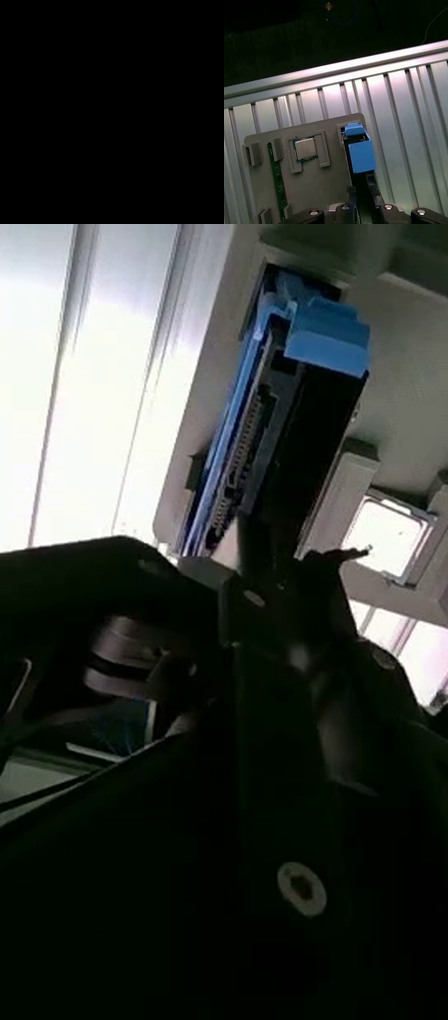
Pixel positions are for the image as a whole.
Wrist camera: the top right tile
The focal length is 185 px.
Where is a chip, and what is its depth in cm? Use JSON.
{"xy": [305, 148], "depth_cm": 30.0}
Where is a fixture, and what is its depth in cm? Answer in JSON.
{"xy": [314, 186], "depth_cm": 30.7}
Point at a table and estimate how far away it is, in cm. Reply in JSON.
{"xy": [427, 121], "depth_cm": 32.4}
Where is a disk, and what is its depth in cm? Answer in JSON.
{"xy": [360, 156], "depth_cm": 16.3}
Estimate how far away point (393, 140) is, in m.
0.32
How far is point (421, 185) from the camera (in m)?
0.32
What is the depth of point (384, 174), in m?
0.32
